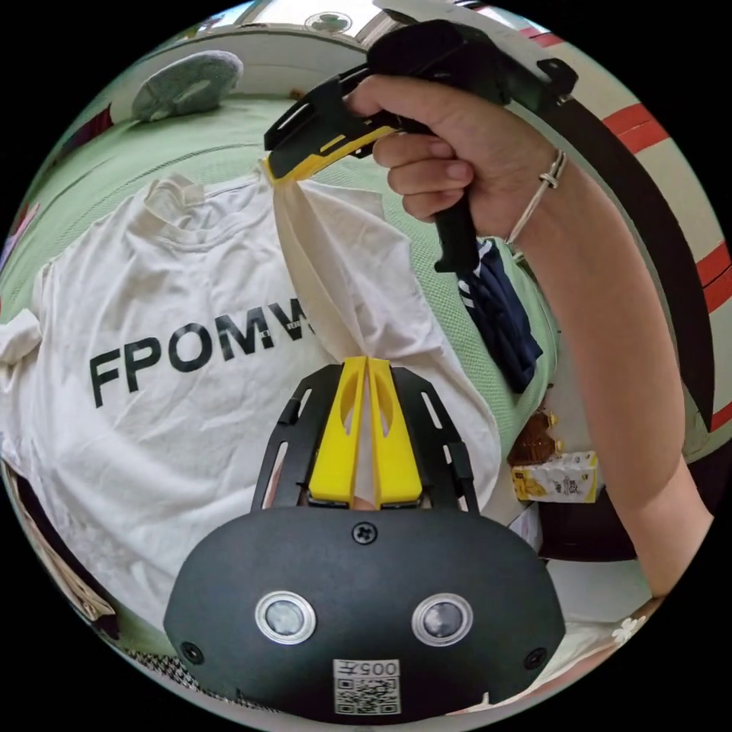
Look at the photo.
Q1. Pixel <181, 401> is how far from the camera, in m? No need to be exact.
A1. About 0.13 m.

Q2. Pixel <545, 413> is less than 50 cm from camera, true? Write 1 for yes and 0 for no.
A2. 0

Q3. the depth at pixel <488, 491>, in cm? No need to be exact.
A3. 27 cm, roughly.

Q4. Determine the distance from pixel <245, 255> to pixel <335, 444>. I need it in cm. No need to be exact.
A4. Looks like 22 cm.

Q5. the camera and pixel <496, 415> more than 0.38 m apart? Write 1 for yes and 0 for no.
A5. 0

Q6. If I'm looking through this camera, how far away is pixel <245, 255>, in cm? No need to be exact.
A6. Depth: 18 cm.

